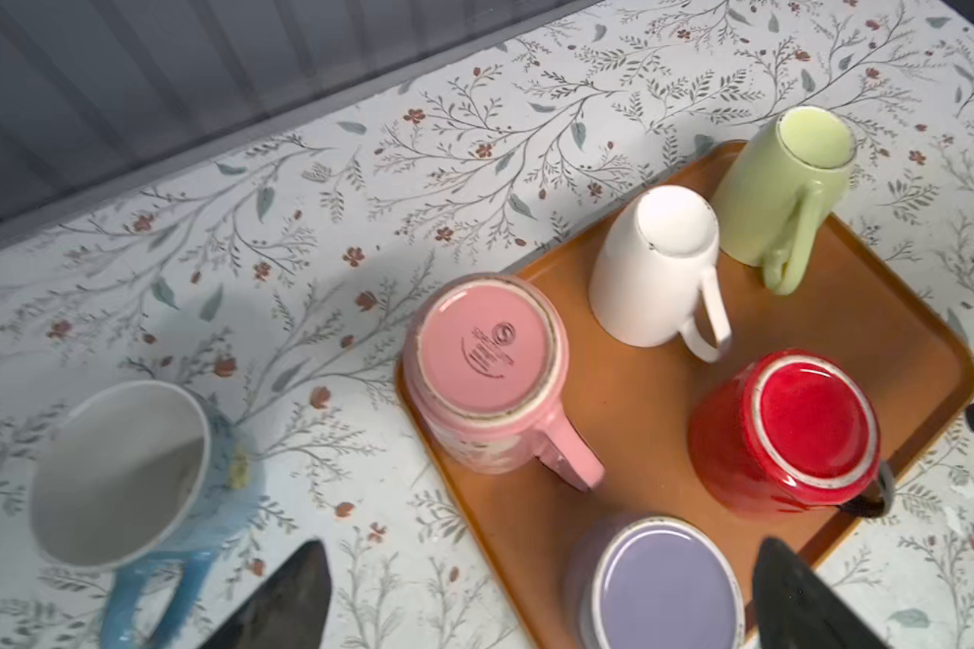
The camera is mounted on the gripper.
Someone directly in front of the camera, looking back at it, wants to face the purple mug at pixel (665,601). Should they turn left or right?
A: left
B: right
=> A: left
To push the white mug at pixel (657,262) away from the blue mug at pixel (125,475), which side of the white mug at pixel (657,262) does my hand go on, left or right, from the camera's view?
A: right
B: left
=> B: left
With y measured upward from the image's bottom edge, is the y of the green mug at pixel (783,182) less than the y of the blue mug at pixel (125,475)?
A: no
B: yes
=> A: no
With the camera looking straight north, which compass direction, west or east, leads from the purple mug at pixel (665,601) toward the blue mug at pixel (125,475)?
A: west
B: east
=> A: west
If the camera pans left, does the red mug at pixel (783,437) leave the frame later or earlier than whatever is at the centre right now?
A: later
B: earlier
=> B: earlier
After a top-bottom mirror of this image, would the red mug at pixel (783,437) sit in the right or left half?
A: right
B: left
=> A: right
